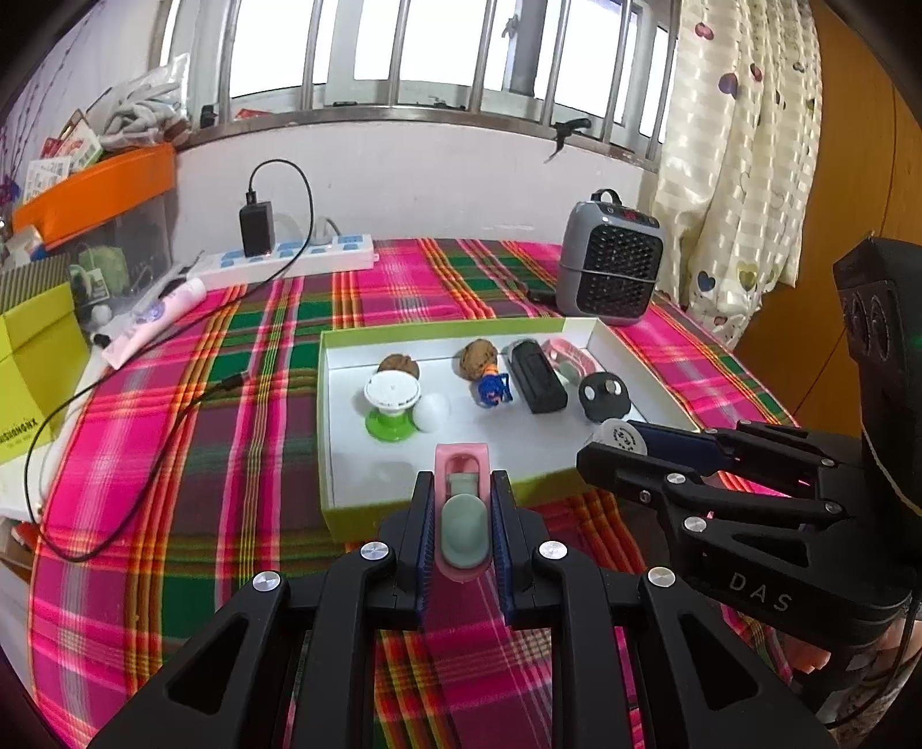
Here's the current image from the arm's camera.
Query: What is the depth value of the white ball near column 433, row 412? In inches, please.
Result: About 8.4 inches from the camera.
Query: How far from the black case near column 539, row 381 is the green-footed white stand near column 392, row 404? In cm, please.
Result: Approximately 11.0 centimeters.
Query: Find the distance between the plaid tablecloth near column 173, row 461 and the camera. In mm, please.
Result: That's 175 millimeters.
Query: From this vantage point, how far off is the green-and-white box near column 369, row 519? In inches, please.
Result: That's 5.9 inches.
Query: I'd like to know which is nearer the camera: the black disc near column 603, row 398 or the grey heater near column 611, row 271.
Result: The black disc is closest.
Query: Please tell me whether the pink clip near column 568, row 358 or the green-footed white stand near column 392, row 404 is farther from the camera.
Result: The pink clip is the farther one.
